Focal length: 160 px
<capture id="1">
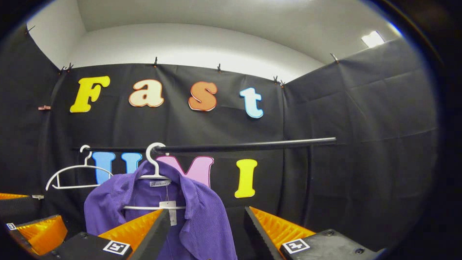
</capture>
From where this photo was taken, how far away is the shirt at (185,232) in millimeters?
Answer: Roughly 272 millimetres from the viewpoint.
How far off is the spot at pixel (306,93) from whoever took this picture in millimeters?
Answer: Roughly 1137 millimetres from the viewpoint.
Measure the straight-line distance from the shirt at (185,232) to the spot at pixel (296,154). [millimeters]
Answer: It comes to 1046 millimetres.
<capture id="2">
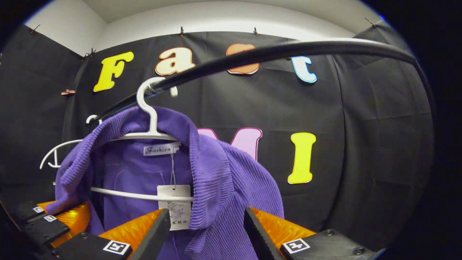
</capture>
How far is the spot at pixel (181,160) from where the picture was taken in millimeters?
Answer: Estimated at 197 millimetres.
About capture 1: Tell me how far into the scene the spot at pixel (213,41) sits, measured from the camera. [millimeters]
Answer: Its depth is about 1454 millimetres.
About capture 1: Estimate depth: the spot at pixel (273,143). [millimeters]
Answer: I'd estimate 299 millimetres.
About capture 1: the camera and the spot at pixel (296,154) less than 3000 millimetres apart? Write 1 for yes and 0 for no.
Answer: 1
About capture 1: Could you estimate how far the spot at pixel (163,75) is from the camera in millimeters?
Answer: That's 922 millimetres.
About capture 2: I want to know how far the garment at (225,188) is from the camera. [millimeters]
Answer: Around 169 millimetres.
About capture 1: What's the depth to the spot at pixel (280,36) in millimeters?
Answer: Maybe 1739 millimetres.
